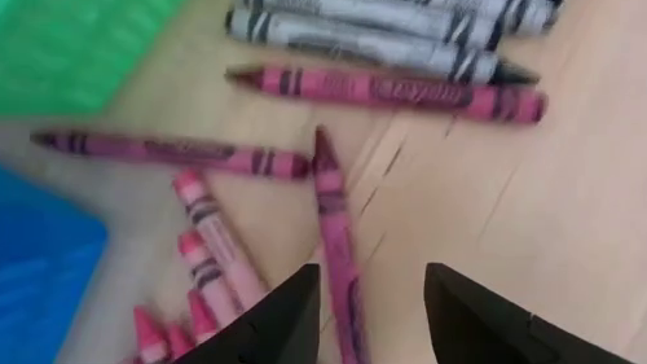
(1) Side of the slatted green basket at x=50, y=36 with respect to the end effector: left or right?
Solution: Left, judging by the image.
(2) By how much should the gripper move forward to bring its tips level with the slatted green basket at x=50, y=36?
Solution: 0.6 cm ahead.
